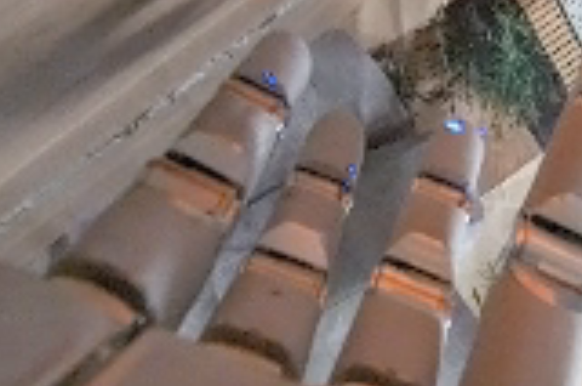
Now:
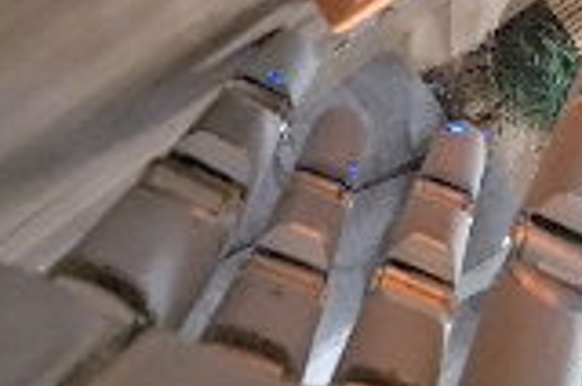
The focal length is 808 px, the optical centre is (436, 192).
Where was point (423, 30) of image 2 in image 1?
[371, 7]
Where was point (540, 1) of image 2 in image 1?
out of view
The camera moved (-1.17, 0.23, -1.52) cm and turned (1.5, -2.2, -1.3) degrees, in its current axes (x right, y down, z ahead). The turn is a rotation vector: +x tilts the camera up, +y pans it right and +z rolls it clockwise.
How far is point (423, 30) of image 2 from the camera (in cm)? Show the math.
Match in image 1: (371, 7)
Lens distortion: small, but non-square pixels can throw off triangulation
Depth ≈ 61.4 cm
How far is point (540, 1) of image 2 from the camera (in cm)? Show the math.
Match in image 1: out of view, so can't triangulate
Depth ≈ 63.2 cm
